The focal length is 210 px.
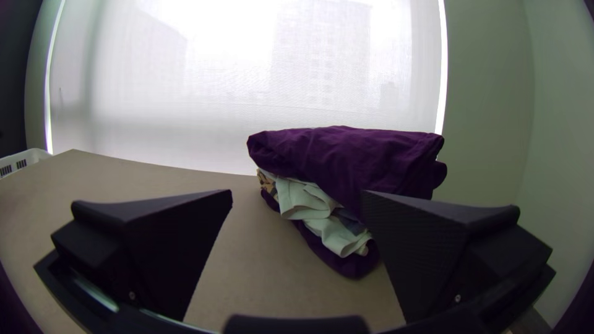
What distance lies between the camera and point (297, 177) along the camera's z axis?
32.2cm

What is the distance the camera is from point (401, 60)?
24.31 inches

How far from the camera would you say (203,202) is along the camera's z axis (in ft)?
0.249

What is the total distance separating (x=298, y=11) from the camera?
563mm

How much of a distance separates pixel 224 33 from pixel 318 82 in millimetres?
329

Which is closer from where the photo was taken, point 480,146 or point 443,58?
point 443,58

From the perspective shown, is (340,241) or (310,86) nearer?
(340,241)

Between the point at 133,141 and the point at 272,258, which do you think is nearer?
the point at 272,258

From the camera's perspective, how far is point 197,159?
63.9 centimetres

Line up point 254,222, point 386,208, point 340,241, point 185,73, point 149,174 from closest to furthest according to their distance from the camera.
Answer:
point 386,208 < point 340,241 < point 254,222 < point 149,174 < point 185,73

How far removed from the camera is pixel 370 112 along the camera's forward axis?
0.650 m

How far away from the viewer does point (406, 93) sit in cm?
64.4

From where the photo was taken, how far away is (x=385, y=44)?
0.602m

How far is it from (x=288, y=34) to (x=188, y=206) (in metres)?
0.618

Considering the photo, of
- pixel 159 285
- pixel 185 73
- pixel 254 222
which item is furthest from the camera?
pixel 185 73

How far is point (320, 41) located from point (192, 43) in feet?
1.320

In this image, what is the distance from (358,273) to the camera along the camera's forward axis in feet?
0.734

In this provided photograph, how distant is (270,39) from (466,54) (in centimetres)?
74.6

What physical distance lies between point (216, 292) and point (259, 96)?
52.9cm

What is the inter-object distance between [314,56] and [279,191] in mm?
430

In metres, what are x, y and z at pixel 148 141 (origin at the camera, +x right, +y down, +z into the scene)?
(-0.527, 0.000, 0.617)

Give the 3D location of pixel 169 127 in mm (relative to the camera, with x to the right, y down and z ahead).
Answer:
(-425, -49, 613)

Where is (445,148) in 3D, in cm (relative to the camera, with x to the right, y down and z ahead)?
(56.2, 2.6, 66.4)
